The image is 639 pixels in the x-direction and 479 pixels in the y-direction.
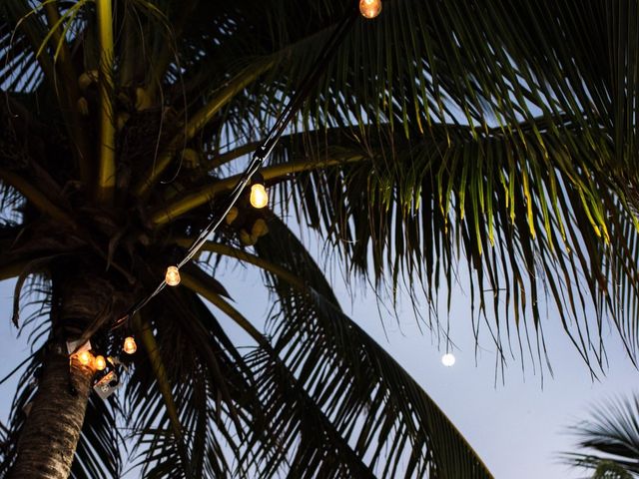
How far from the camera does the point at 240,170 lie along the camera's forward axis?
3889 millimetres

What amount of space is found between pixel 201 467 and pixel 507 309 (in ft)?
7.27

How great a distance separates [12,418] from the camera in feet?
13.5

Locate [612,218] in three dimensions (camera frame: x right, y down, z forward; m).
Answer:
(0.83, -0.06, 2.41)

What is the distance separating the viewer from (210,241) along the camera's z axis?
140 inches

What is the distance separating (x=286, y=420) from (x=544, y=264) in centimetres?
202

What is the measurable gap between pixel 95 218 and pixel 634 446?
5971 mm

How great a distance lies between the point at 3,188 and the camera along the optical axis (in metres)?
4.51

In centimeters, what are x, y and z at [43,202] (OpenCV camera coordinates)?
(-101, -14, 311)

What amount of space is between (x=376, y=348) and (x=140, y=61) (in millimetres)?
1840

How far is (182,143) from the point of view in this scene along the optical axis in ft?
11.0

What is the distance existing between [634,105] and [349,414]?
250cm

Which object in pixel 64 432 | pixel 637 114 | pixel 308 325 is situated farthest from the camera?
pixel 308 325

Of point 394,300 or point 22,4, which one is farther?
point 22,4

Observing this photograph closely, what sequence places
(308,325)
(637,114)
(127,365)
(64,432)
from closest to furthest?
(637,114)
(64,432)
(127,365)
(308,325)

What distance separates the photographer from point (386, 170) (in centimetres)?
282

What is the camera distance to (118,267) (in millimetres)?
3168

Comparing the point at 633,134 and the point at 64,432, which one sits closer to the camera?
the point at 633,134

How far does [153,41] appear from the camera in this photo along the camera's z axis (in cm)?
391

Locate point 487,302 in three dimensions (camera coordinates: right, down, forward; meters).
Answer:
(1.35, 0.51, 6.81)

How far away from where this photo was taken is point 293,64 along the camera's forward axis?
2.81 metres

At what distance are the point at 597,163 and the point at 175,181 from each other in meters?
1.71

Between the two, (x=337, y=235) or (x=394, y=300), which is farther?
(x=337, y=235)
